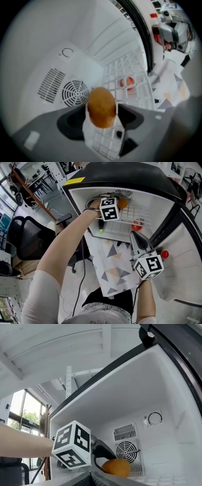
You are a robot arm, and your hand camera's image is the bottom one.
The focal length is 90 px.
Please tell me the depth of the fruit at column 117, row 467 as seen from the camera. 22.3 centimetres
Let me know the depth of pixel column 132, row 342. 173.7 centimetres
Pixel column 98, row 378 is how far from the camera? 20.3 centimetres
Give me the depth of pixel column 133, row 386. 21.7 centimetres
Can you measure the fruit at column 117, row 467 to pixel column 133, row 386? 21.6 centimetres
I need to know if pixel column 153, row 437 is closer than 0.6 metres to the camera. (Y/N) Y
